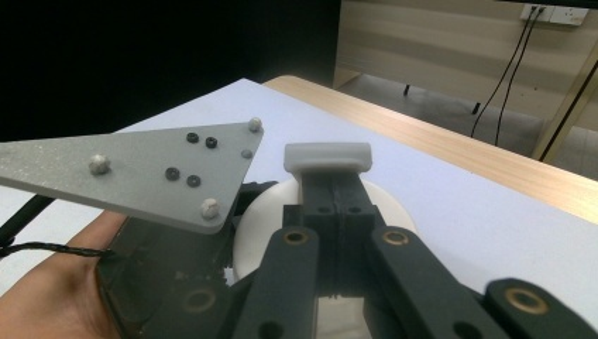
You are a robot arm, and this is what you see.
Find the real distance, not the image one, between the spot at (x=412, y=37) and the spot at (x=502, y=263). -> roughly 129.8 centimetres
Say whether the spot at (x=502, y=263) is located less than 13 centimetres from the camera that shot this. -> no
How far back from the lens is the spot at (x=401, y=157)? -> roughly 35.0 centimetres
